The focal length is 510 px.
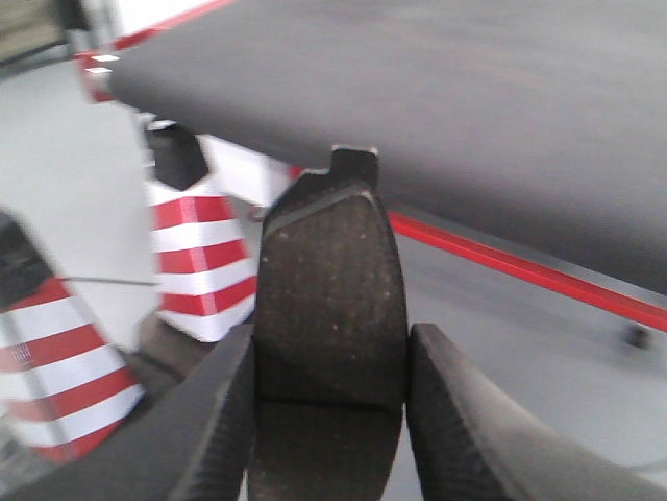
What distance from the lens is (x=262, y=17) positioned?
1.025 m

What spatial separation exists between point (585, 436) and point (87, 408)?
1.135m

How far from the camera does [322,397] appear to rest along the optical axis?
0.115 meters

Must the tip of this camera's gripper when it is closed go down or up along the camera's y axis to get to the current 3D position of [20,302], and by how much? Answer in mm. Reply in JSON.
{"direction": "down", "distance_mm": 86}

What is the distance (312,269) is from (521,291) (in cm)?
160.0

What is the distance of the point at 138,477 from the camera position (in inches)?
2.43

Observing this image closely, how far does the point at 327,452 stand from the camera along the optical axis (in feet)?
0.387

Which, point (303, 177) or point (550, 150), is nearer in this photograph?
point (303, 177)

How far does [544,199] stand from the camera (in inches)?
22.69

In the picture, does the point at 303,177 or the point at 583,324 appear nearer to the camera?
the point at 303,177

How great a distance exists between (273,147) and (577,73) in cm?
46.8

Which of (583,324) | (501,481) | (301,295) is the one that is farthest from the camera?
(583,324)

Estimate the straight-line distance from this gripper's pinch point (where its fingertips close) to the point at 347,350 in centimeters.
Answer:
0.9

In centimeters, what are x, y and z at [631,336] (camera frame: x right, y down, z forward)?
(83.0, 28.5, 144.1)

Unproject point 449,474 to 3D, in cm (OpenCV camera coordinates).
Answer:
(1.9, 3.9, 8.4)

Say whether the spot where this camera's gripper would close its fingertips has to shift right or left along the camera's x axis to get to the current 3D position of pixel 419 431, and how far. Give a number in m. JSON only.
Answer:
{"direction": "right", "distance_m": 0.017}

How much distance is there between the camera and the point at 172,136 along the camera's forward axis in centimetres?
105.4

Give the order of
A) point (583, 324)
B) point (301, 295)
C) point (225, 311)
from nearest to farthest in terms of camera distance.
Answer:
point (301, 295)
point (225, 311)
point (583, 324)

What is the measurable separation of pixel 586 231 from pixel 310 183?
19.98 inches

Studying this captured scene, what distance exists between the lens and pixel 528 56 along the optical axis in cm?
82.2

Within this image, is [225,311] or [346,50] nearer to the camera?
[346,50]

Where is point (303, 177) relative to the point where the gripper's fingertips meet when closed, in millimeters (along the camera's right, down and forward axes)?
(-7, -44, 7)

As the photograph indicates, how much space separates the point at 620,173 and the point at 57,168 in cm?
215.0

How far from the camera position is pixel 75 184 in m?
2.060

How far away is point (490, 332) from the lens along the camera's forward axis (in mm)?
1483

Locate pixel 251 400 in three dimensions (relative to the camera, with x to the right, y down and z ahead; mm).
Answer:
(-16, 33, 102)

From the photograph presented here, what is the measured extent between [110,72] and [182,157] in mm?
208
